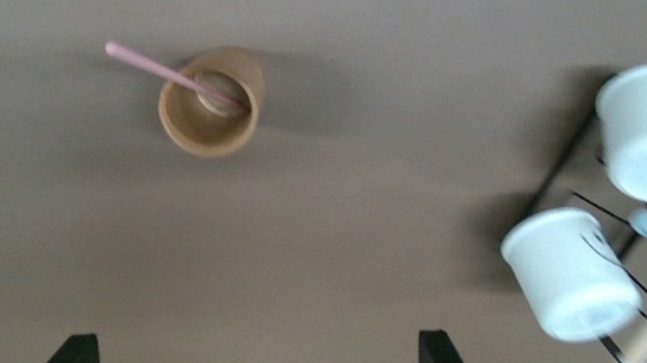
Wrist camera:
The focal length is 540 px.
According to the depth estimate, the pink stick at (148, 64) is 40.4 centimetres from the camera.
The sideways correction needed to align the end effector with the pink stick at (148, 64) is 9.8 centimetres to the left.
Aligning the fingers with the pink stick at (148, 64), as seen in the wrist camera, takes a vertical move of 8.8 centimetres up.
